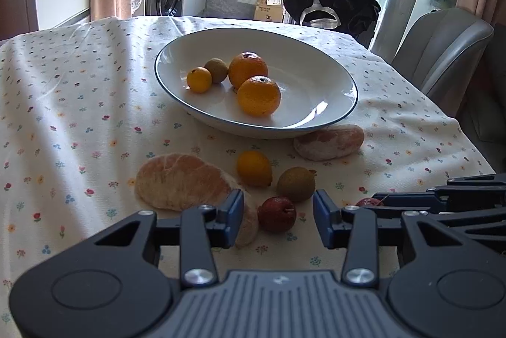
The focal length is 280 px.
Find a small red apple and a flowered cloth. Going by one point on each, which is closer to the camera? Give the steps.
Small red apple: pixel (277, 213), depth: about 16.7 cm
Flowered cloth: pixel (78, 111), depth: about 21.5 cm
Depths: 16.7 < 21.5
Answer: small red apple
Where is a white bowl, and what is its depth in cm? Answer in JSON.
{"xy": [318, 91], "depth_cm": 30.7}
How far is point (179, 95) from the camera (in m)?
0.246
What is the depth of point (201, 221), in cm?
9.0
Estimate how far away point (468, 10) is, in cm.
92.0
